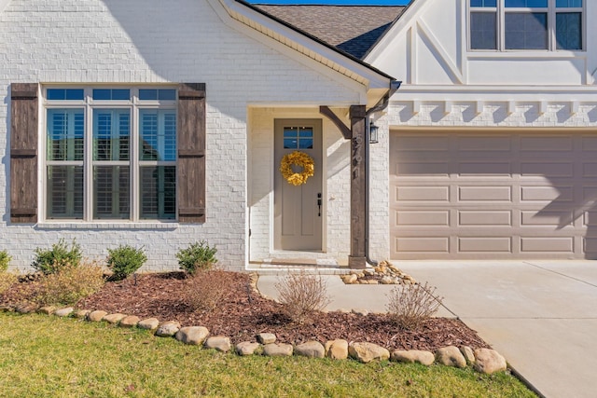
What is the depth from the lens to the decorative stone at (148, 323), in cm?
367.4
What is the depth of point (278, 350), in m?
3.123
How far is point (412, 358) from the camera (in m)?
3.008
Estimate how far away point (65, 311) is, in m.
4.043
